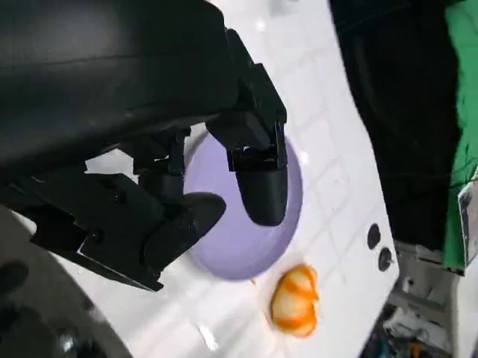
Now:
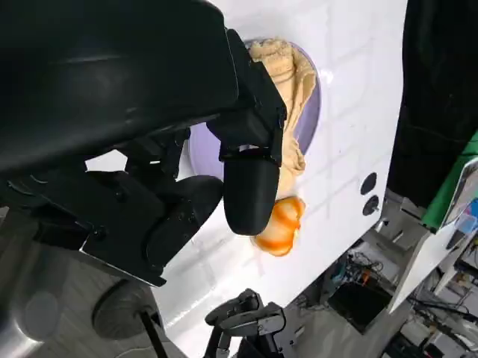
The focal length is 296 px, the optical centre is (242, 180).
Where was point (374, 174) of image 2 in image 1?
[375, 225]
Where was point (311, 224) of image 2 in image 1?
[328, 293]
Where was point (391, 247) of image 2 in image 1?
[427, 305]
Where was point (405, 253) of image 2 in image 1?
[443, 308]
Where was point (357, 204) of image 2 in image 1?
[370, 261]
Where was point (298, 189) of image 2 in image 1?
[303, 256]
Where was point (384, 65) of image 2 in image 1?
[345, 123]
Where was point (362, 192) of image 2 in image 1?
[370, 247]
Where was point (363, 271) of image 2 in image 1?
[409, 345]
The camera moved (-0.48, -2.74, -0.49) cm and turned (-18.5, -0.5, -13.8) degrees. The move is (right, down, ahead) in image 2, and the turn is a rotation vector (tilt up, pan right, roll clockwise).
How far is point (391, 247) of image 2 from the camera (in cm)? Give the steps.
In image 1: (427, 305)
Lens distortion: small
With the camera's turn undone = (427, 305) rotated by (18.5, 0.5, 13.8) degrees = (391, 240)
Shift in y = 240 - 247 = -7 px, too small to triangulate
Estimated depth ≈ 131.3 cm
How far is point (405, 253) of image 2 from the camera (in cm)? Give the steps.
In image 1: (443, 308)
Lens distortion: small
With the camera's turn undone = (443, 308) rotated by (18.5, 0.5, 13.8) degrees = (404, 246)
Shift in y = 246 - 253 = -7 px, too small to triangulate
Estimated depth ≈ 124.7 cm
